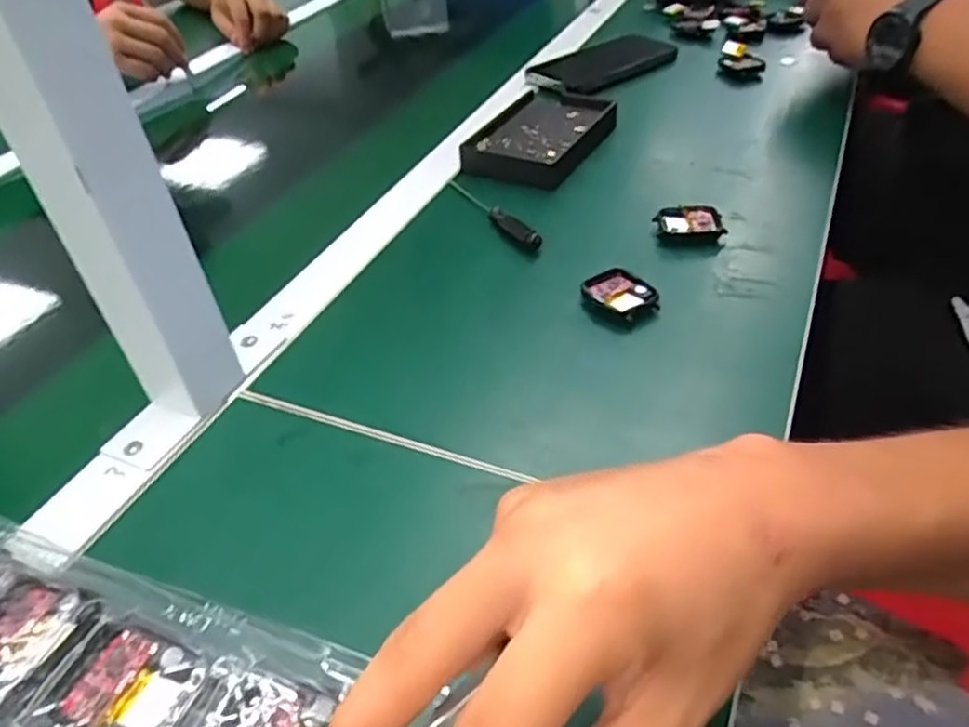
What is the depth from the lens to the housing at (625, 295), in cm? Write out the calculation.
Edges: (591, 277), (651, 311)
Real size parallel to the image plane ≈ 4.4 cm
Size in the image = √((651 - 591)² + (311 - 277)²) = 69 px
Focal length ≈ 710 px
Depth = focal length · real size / size in the image = 710 · 4.4 / 69 = 45.3 cm
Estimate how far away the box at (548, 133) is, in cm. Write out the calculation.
Edges: (461, 169), (617, 105)
Real size parallel to the image plane ≈ 14.8 cm
Size in the image = √((617 - 461)² + (169 - 105)²) = 169 px
Depth = focal length · real size / size in the image = 710 · 14.8 / 169 = 62.2 cm
